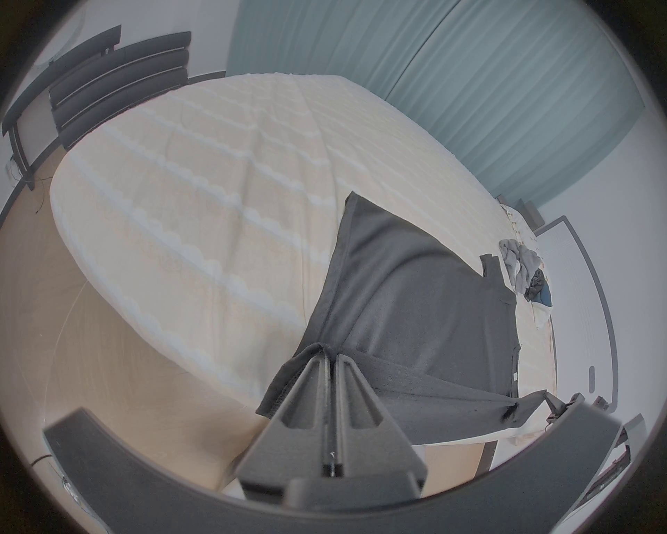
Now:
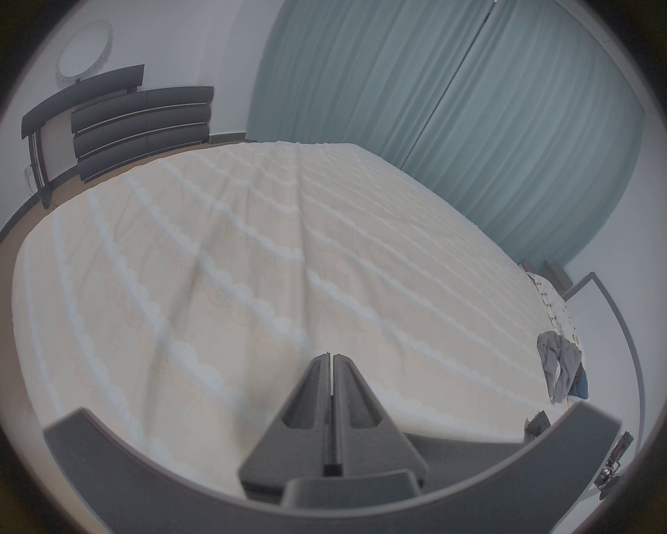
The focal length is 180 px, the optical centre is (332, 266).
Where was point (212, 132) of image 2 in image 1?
[189, 76]
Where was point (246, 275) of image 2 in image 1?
[290, 141]
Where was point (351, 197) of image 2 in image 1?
[343, 113]
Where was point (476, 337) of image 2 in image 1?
[439, 205]
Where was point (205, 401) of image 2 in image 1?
[281, 187]
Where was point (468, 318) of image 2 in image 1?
[432, 193]
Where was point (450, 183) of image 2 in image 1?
[432, 116]
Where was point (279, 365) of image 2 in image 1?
[318, 175]
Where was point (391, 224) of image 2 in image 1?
[375, 132]
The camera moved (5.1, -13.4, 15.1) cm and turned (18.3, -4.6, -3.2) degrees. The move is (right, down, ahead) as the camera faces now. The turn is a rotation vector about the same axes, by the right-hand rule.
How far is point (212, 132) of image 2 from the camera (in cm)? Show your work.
Same point in image 1: (189, 76)
Lens distortion: too large to triangulate
Depth ≈ 132.2 cm
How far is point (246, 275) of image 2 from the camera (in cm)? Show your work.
Same point in image 1: (290, 141)
Lens distortion: too large to triangulate
Depth ≈ 18.0 cm
